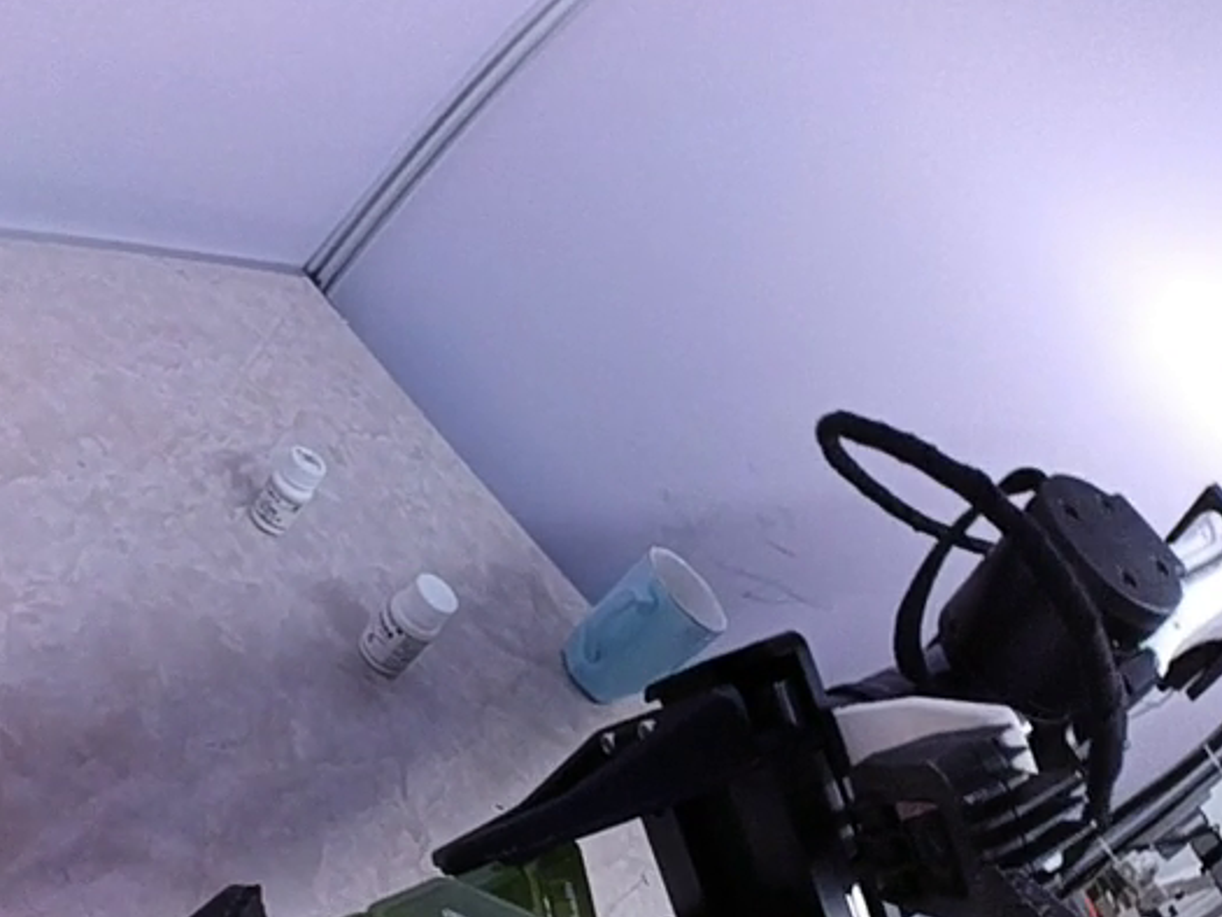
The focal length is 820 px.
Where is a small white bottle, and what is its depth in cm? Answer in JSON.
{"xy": [406, 624], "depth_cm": 45.2}
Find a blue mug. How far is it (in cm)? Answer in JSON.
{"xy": [659, 617], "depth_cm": 58.6}
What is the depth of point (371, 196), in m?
0.81
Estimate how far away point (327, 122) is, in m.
0.66
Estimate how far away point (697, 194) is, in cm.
73.7
